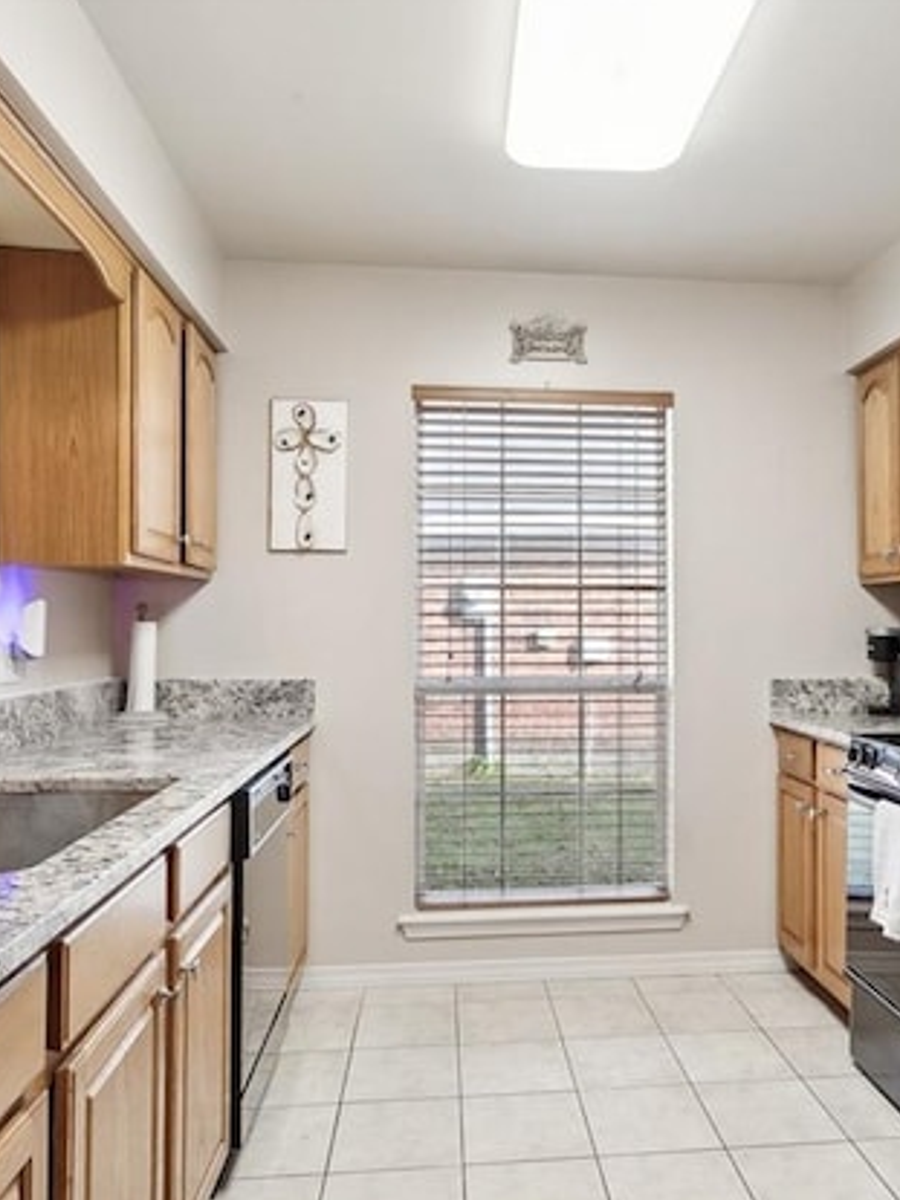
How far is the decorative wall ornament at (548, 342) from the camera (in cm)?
329.7
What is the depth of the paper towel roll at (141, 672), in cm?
299.0
